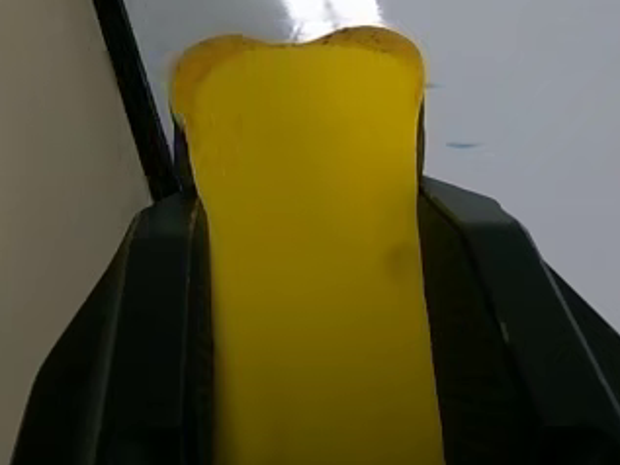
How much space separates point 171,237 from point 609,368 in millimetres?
42

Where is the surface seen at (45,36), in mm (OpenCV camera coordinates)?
(-43, -32, 118)

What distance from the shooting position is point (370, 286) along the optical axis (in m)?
0.089

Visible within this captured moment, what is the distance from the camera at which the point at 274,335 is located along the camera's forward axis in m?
0.086

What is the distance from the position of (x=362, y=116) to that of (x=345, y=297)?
0.022m

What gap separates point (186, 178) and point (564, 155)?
0.066 metres

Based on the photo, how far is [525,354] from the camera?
0.069 metres

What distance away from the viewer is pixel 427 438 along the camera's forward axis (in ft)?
0.280

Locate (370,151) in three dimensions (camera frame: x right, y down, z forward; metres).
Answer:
(0.007, -0.010, 0.093)

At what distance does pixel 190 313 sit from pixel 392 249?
0.093 ft

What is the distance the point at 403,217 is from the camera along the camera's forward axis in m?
0.091

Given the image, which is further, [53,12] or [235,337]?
[53,12]

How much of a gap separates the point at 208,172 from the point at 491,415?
40 mm

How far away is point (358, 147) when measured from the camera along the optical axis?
9.2 centimetres

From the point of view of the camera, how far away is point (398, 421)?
0.280 ft

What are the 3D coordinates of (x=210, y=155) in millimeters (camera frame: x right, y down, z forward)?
(-12, -9, 90)

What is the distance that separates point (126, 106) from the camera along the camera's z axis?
0.119 meters

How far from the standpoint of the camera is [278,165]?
9.1 centimetres

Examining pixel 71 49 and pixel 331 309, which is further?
pixel 71 49

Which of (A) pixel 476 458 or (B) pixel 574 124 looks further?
(B) pixel 574 124

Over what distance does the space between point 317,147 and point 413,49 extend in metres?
0.018
